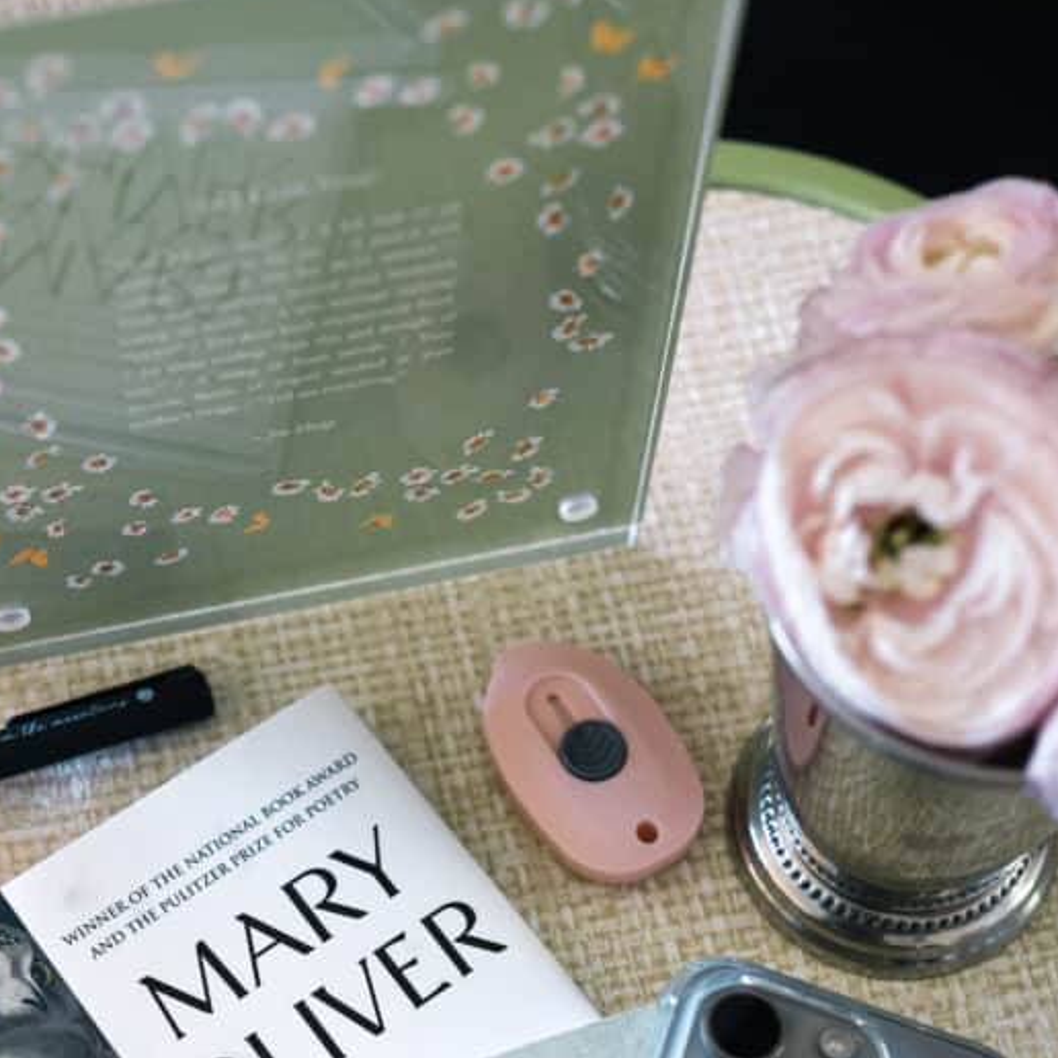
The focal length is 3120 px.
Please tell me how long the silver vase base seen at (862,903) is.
63mm
